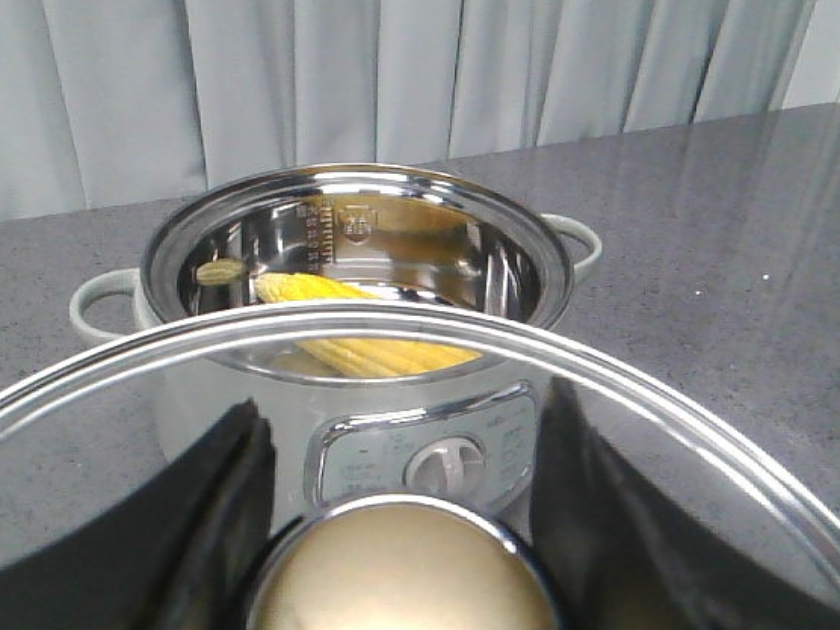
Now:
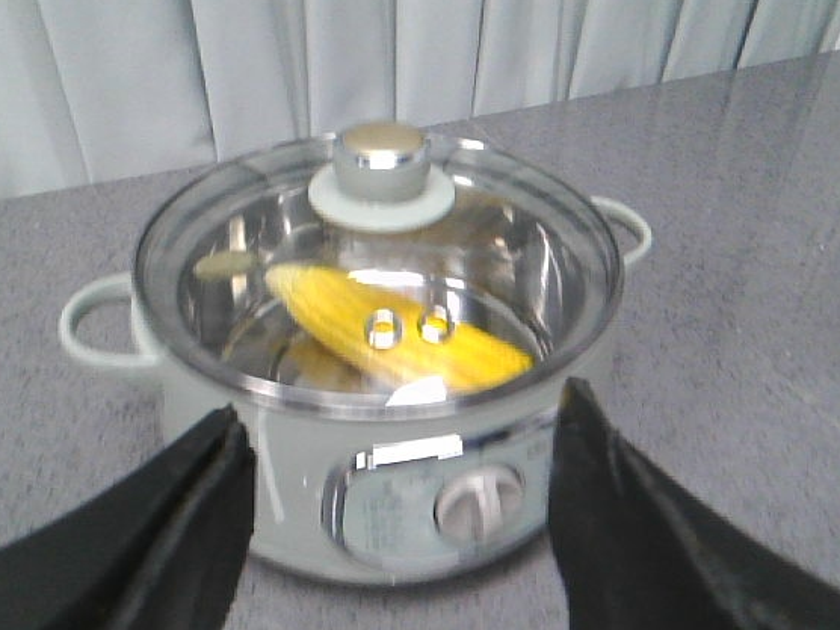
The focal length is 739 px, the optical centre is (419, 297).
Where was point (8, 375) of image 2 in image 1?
[7, 376]
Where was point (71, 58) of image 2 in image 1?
[77, 91]
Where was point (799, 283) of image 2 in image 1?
[744, 307]
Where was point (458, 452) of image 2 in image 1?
[425, 420]
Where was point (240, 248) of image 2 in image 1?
[236, 256]
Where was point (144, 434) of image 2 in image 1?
[138, 434]
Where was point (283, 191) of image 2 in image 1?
[273, 205]
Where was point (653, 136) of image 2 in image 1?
[615, 179]
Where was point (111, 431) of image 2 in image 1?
[104, 426]
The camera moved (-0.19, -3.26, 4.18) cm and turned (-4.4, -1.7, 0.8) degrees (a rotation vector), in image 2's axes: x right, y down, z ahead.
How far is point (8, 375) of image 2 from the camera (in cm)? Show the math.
Match in image 1: (7, 376)
Lens distortion: small
With the camera's turn undone = (7, 376) rotated by (4.4, 1.7, -0.8) degrees = (38, 324)
Shift in y = 324 - 375 = -51 px
Pixels from centre = 324 - 297 = 27 px
Depth = (focal length * move down - pixels from centre * move ahead) / shift = (739 * (-3.26) - 27 * 4.18) / (-51) = (-2409.14 - 112.86) / (-51) = -2522 / (-51) = 49.5 cm
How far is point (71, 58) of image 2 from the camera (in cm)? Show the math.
Match in image 1: (77, 91)
Lens distortion: small
With the camera's turn undone = (77, 91) rotated by (4.4, 1.7, -0.8) degrees = (92, 36)
Shift in y = 36 - 58 = -22 px
Pixels from centre = 36 - 297 = -261 px
Depth = (focal length * move down - pixels from centre * move ahead) / shift = (739 * (-3.26) - (-261) * 4.18) / (-22) = (-2409.14 - (-1090.98)) / (-22) = -1318.16 / (-22) = 59.9 cm
